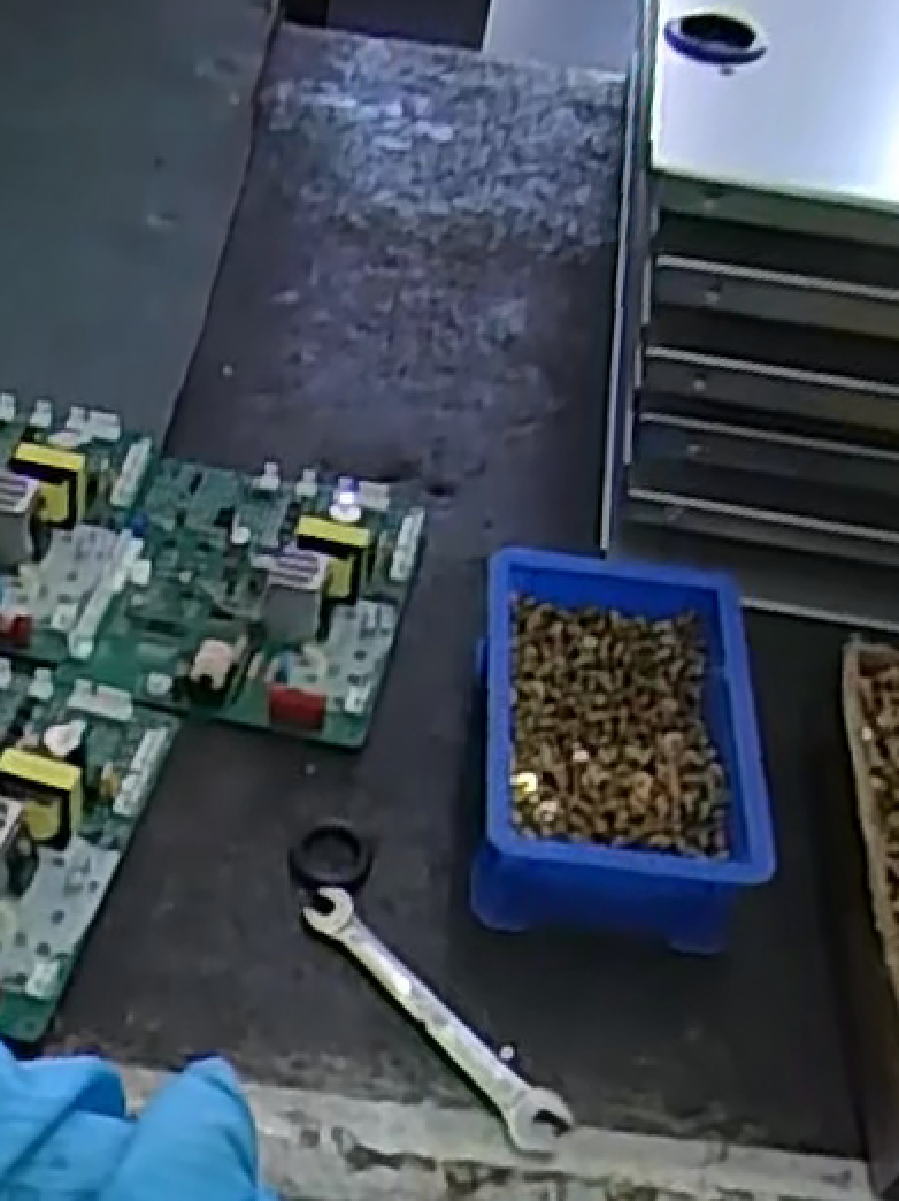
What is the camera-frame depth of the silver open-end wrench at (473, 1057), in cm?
58.1
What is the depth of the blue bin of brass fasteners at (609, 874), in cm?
63.8
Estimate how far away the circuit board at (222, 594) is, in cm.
71.4
